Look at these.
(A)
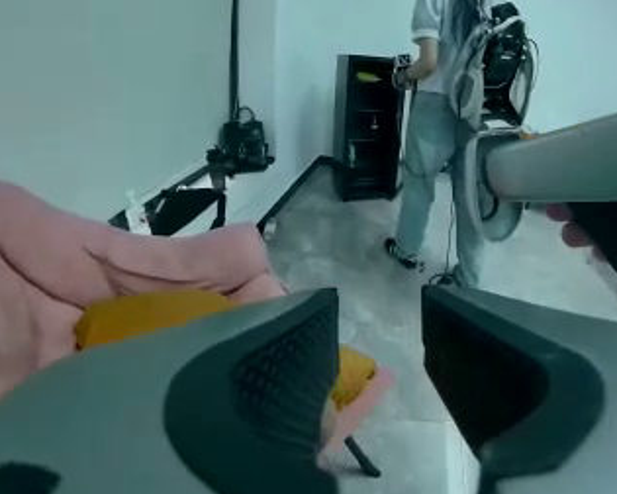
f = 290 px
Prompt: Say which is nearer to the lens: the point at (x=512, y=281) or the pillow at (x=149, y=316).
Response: pillow at (x=149, y=316)

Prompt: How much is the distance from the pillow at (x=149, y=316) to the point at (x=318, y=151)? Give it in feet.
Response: 7.4

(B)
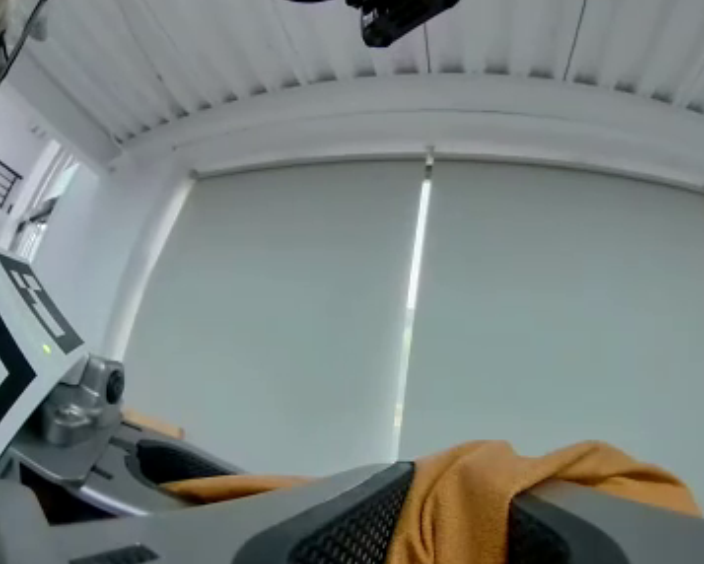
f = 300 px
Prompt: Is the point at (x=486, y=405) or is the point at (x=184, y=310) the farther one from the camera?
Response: point at (x=184, y=310)

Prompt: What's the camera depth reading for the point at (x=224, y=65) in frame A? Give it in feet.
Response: 4.5

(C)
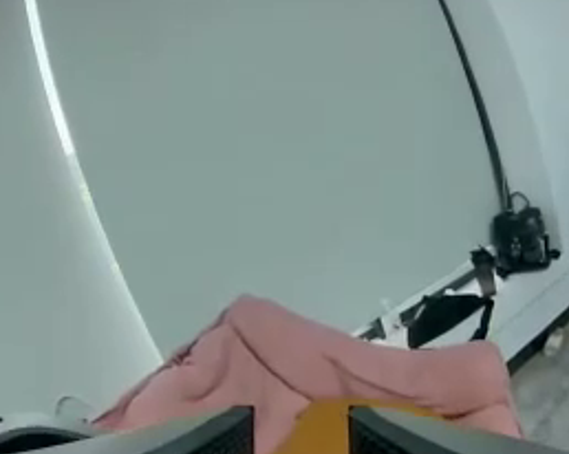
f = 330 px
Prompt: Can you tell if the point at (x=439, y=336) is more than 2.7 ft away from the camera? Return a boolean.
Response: True

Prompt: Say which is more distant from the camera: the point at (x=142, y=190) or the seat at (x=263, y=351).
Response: point at (x=142, y=190)

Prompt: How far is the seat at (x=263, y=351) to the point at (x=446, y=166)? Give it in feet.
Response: 3.6

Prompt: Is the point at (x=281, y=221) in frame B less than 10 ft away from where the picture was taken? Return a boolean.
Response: True

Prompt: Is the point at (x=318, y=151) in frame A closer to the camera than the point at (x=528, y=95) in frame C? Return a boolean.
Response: False

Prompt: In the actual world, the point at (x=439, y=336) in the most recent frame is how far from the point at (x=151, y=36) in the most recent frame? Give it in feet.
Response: 4.8

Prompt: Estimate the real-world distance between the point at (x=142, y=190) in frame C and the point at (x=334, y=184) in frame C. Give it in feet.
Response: 2.1

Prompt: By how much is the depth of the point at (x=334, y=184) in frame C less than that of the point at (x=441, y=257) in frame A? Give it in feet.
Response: 1.2

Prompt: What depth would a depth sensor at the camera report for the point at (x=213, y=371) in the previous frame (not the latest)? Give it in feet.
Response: 4.8

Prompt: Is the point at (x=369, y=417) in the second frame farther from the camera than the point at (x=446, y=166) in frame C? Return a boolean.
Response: False

